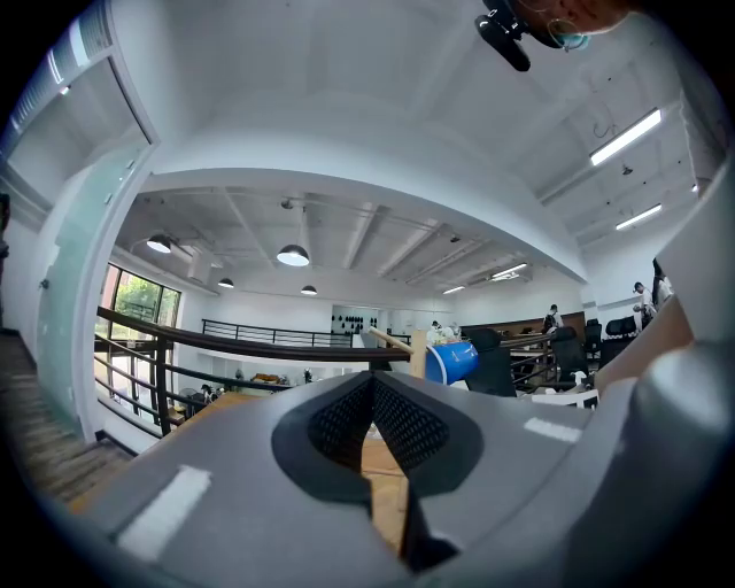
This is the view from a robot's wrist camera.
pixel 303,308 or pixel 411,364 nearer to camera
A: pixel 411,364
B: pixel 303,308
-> A
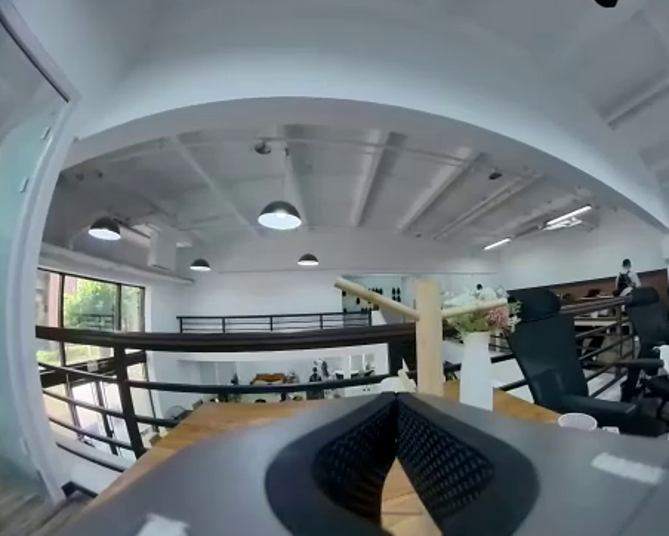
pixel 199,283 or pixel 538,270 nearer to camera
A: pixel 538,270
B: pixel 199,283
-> A
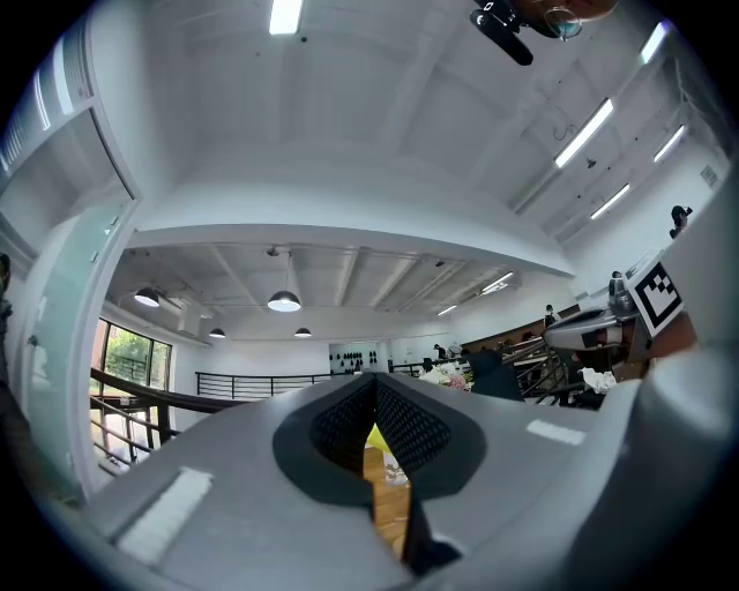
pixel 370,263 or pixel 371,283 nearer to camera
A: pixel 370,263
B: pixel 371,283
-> A
